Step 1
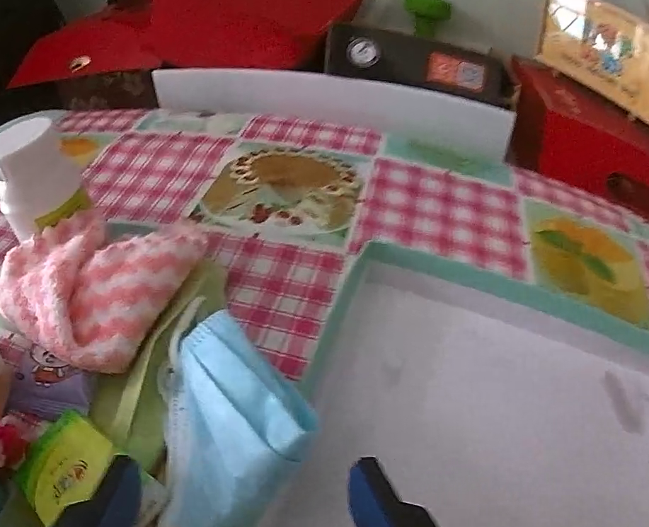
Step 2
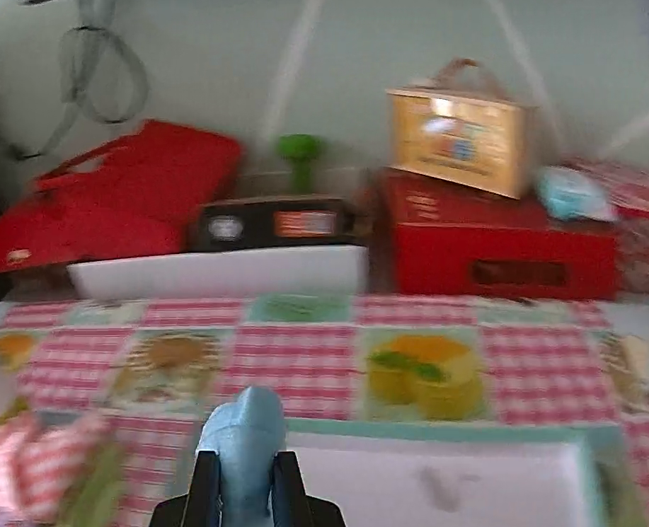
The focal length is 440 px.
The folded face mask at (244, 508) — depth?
10.2 centimeters
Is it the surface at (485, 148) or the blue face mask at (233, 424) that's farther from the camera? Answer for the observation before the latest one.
The surface at (485, 148)
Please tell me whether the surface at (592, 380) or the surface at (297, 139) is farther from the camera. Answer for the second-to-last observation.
The surface at (297, 139)
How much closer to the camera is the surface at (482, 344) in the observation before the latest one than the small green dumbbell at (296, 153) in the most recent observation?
48.4 centimeters
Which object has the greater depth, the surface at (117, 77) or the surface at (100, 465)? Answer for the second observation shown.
The surface at (117, 77)
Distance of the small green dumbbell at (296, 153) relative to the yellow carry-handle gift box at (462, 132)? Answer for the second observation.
27.4 centimeters
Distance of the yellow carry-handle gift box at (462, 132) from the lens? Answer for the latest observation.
58.1 centimeters
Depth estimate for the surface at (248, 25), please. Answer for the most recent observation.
66.2 centimeters
